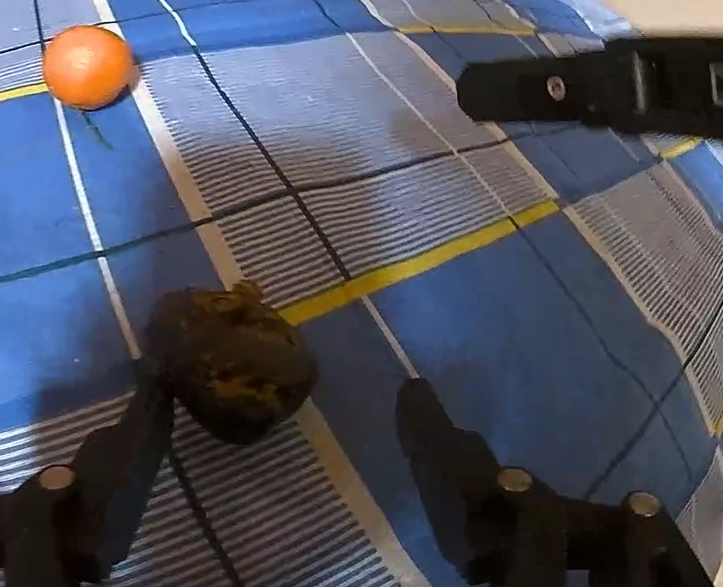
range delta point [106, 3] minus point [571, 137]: -6.3 centimeters.
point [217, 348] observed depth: 10.3 centimeters.
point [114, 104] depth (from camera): 17.7 centimeters.
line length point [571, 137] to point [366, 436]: 24.1 centimeters.
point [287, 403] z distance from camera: 10.9 centimeters.
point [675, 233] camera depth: 26.2 centimeters.
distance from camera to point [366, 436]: 13.8 centimeters.
